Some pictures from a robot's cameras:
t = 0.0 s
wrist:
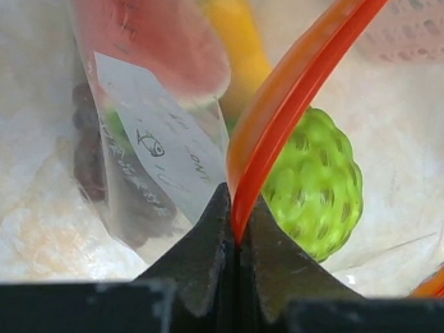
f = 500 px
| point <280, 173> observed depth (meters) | 0.194 |
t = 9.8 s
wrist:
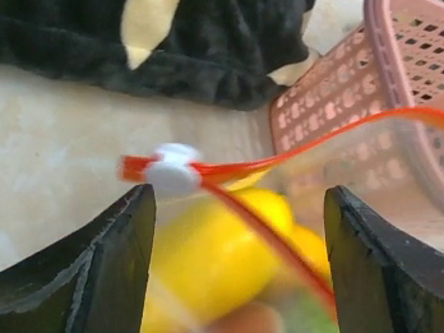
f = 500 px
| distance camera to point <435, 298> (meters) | 0.068 |
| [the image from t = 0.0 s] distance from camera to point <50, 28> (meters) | 0.316 |
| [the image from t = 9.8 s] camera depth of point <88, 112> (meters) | 0.396 |
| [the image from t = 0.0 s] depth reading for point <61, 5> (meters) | 0.318 |
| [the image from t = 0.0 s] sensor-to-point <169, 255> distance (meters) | 0.095 |
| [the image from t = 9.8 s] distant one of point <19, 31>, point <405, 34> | point <405, 34> |
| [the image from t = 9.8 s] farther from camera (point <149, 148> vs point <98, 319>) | point <149, 148> |
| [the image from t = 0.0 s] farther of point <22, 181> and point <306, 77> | point <22, 181> |
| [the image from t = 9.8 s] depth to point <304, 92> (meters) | 0.438 |
